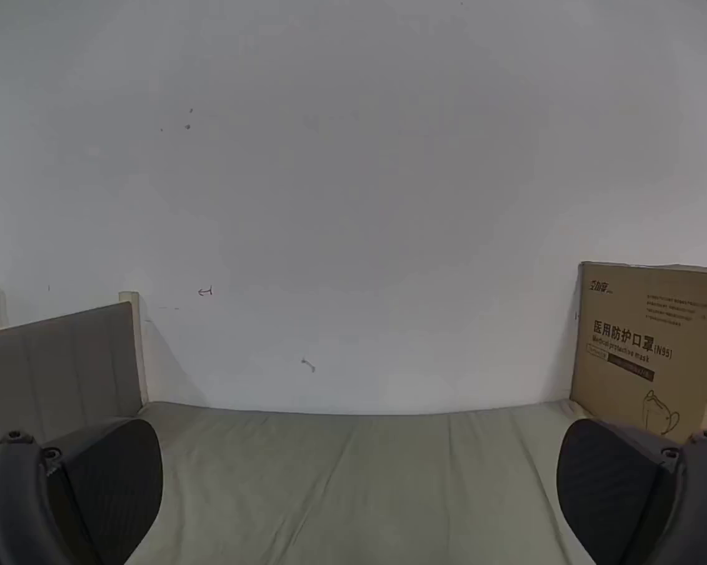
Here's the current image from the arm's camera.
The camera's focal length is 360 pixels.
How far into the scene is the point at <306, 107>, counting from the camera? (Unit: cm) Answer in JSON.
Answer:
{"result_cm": 102}
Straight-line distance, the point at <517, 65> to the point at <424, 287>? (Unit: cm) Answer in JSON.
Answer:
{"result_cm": 85}
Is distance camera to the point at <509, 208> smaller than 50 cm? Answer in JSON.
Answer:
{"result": false}
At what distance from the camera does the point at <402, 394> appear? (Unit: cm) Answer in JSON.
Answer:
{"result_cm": 110}
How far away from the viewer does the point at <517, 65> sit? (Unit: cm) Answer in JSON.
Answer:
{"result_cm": 100}
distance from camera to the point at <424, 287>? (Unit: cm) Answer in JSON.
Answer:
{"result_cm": 107}
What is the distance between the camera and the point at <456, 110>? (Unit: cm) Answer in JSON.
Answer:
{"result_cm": 102}
